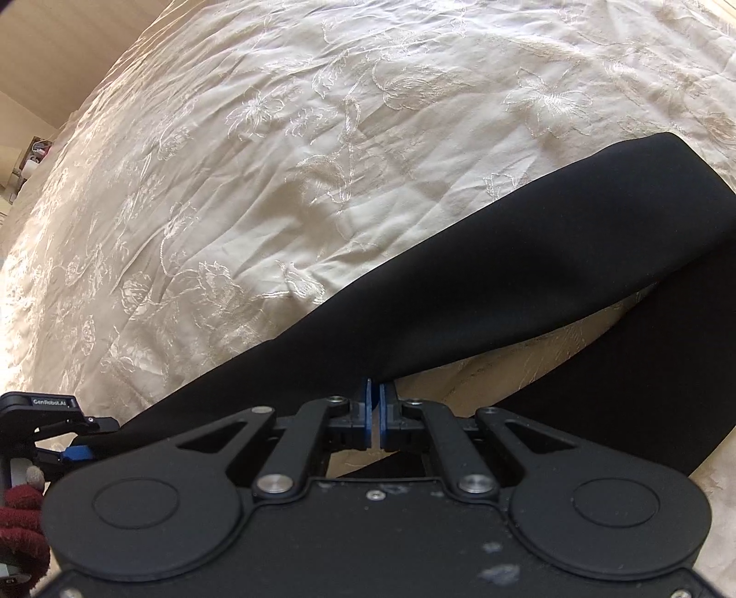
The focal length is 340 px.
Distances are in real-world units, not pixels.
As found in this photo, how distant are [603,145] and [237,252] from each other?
10.61 inches

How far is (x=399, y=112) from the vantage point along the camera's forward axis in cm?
23.1

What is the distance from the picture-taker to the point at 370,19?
0.287 m

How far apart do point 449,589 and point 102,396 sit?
0.388 metres

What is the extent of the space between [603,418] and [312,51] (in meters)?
0.408

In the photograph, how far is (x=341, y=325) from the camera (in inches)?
6.15

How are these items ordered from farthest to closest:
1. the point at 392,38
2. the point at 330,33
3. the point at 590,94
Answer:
1. the point at 330,33
2. the point at 392,38
3. the point at 590,94

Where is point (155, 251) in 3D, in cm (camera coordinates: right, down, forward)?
(-21.5, -4.9, 28.0)

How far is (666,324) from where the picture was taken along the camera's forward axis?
0.129m

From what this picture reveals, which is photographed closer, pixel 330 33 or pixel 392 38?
pixel 392 38

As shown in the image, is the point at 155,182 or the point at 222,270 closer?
the point at 222,270

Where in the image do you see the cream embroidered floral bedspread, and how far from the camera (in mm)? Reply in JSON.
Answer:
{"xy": [275, 161], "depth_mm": 260}

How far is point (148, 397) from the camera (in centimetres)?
24.6

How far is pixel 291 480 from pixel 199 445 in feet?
0.105

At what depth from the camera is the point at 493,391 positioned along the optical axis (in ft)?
0.544

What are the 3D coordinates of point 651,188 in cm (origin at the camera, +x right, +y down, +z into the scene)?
(13.4, -5.6, 12.4)

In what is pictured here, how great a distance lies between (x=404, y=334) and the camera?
150 millimetres

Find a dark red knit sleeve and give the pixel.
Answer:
(20, 528)

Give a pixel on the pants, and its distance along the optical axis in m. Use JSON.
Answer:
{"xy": [506, 285], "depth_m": 0.140}

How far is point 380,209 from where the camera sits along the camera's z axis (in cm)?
21.9
